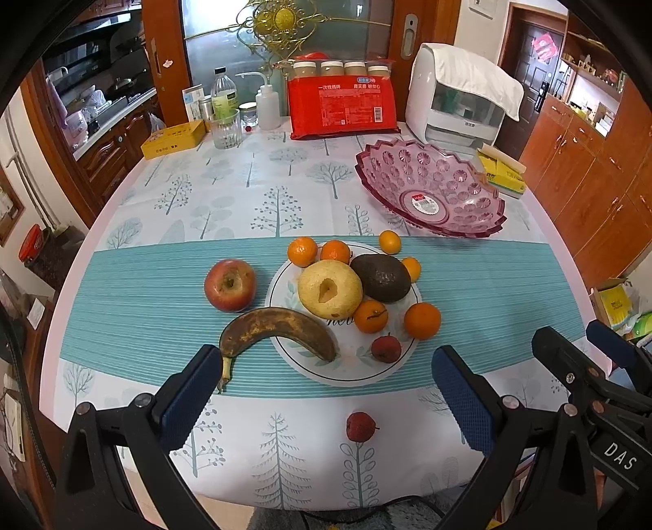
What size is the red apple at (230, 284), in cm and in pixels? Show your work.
True size ≈ 6.1 cm
Edges: (230, 259), (230, 312)
Size in the image = 312 − 259 = 53 px
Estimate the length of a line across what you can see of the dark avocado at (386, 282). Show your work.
True size ≈ 6.6 cm
Edges: (371, 254), (396, 301)
Size in the image = √((396 − 371)² + (301 − 254)²) = 53 px
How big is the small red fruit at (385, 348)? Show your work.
True size ≈ 3.1 cm
Edges: (382, 362), (390, 335)
Size in the image = √((390 − 382)² + (362 − 335)²) = 28 px
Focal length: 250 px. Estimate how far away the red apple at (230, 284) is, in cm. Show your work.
Depth = focal length × true size ÷ size in the image = 250 × 6.1 ÷ 53 = 28.8 cm
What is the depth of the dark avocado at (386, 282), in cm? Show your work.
Depth = focal length × true size ÷ size in the image = 250 × 6.6 ÷ 53 = 31.1 cm
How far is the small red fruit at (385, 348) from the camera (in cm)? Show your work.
Depth = focal length × true size ÷ size in the image = 250 × 3.1 ÷ 28 = 27.7 cm
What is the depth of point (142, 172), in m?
0.500
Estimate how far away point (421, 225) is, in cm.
30.6
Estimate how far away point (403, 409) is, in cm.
24.5
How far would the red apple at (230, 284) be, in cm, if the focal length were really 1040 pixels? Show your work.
Depth = focal length × true size ÷ size in the image = 1040 × 6.1 ÷ 53 = 119.7 cm
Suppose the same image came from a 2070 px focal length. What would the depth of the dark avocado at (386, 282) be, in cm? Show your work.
Depth = focal length × true size ÷ size in the image = 2070 × 6.6 ÷ 53 = 257.8 cm
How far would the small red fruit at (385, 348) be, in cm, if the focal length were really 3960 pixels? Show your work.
Depth = focal length × true size ÷ size in the image = 3960 × 3.1 ÷ 28 = 438.4 cm
